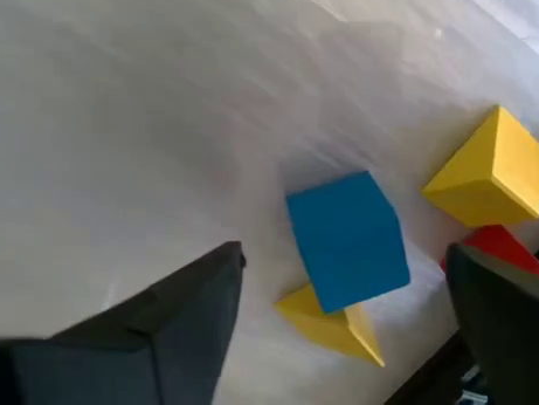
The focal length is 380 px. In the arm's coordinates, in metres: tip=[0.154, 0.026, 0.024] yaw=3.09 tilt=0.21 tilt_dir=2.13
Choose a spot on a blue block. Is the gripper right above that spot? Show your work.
Blue block: pixel (347, 238)
Going straight down, the gripper lands at: (344, 239)
Gap right in the image ~ 0.001 m
Gap up in the image ~ 0.000 m
Image right, in the arm's axes = (cos(yaw), sin(yaw)) = (cos(3.09), sin(3.09)) = (-0.999, 0.052)
Image up, in the arm's axes = (-sin(yaw), cos(yaw)) = (-0.052, -0.999)
Move = gap right * image right + gap up * image up = 0.001 * (-0.999, 0.052) + 0.000 * (-0.052, -0.999) = (-0.001, 0.000) m
Target = tip + move = (0.154, 0.026) + (-0.001, 0.000) = (0.153, 0.026) m
Distance to move = sqrt((-0.001)**2 + 0.000**2) = 0.001 m
Lined up (within 0.02 m)? 0.001 < 0.02, so yes
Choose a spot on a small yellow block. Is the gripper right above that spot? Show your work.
Small yellow block: pixel (332, 323)
Going straight down, the gripper lands at: (344, 239)
Gap right in the image ~ -0.002 m
Gap up in the image ~ -0.040 m
Image right, in the arm's axes = (cos(yaw), sin(yaw)) = (cos(3.09), sin(3.09)) = (-0.999, 0.052)
Image up, in the arm's axes = (-sin(yaw), cos(yaw)) = (-0.052, -0.999)
Move = gap right * image right + gap up * image up = -0.002 * (-0.999, 0.052) + (-0.040) * (-0.052, -0.999) = (0.004, 0.040) m
Target = tip + move = (0.154, 0.026) + (0.004, 0.040) = (0.158, 0.066) m
Distance to move = sqrt(0.004**2 + 0.040**2) = 0.040 m
Lined up (within 0.02 m)? 0.040 >= 0.02, so no
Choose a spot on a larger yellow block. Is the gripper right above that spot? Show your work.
Larger yellow block: pixel (490, 170)
Going straight down, the gripper lands at: (344, 239)
Gap right in the image ~ 0.045 m
Gap up in the image ~ 0.019 m
Image right, in the arm's axes = (cos(yaw), sin(yaw)) = (cos(3.09), sin(3.09)) = (-0.999, 0.052)
Image up, in the arm's axes = (-sin(yaw), cos(yaw)) = (-0.052, -0.999)
Move = gap right * image right + gap up * image up = 0.045 * (-0.999, 0.052) + 0.019 * (-0.052, -0.999) = (-0.046, -0.017) m
Target = tip + move = (0.154, 0.026) + (-0.046, -0.017) = (0.108, 0.009) m
Distance to move = sqrt((-0.046)**2 + (-0.017)**2) = 0.049 m
Lined up (within 0.02 m)? 0.049 >= 0.02, so no
